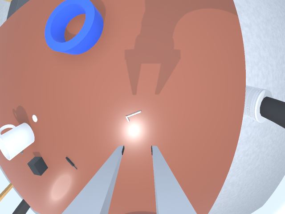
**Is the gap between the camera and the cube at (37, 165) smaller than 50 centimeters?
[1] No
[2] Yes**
2

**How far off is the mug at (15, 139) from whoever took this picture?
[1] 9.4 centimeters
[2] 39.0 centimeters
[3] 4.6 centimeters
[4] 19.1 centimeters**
4

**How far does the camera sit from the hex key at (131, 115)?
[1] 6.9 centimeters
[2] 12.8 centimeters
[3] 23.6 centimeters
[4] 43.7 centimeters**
3

